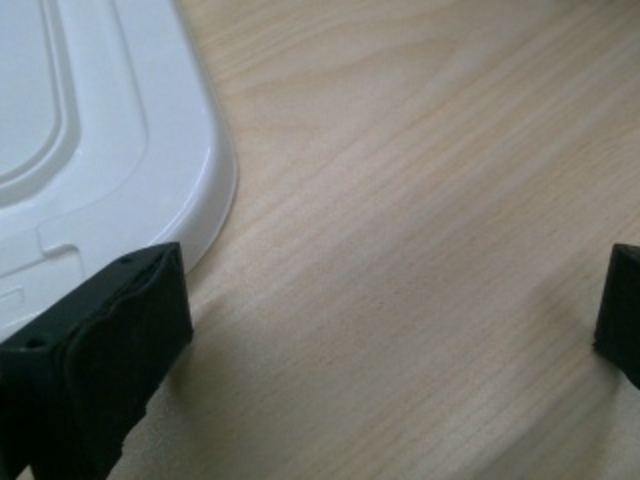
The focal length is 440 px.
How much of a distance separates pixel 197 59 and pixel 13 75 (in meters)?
0.051

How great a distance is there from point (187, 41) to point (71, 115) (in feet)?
0.124

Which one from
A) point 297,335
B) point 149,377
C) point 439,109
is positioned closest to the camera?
point 149,377

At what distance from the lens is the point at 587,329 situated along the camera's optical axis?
0.095m

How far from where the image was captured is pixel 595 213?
4.24 inches

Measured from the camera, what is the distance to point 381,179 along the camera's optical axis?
0.117 meters

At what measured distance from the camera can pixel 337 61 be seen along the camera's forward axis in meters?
0.137

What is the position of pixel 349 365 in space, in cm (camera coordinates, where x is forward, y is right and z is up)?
(9.6, 0.7, -2.8)

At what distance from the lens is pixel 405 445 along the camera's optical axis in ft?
0.288

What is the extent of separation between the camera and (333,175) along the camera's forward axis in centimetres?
11.8

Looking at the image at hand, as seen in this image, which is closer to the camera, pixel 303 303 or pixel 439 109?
pixel 303 303

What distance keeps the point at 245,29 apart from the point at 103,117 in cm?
5.5

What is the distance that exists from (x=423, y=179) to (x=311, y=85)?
0.153 ft

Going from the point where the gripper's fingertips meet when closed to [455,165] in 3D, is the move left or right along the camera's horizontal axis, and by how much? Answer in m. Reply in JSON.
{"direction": "right", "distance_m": 0.018}

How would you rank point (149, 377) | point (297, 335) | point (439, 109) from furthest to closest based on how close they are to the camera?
point (439, 109) → point (297, 335) → point (149, 377)

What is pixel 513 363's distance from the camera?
9.3 cm

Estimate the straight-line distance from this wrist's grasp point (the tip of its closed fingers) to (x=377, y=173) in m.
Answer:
0.026

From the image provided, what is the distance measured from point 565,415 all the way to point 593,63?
0.356 ft

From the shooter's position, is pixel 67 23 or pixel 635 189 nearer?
pixel 635 189

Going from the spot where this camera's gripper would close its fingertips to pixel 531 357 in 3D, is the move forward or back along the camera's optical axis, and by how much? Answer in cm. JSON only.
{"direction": "back", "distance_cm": 1.9}

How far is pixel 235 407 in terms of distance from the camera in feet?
0.308

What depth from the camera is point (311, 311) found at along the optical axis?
102 millimetres

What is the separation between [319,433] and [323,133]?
7.9cm

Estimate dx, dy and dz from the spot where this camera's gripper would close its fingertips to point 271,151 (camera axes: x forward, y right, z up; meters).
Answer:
(0.011, -0.033, 0.032)

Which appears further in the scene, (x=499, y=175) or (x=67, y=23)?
(x=67, y=23)

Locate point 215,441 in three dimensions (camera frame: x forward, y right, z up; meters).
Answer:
(0.091, -0.021, -0.042)

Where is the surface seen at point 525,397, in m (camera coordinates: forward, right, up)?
(0.090, 0.044, -0.034)
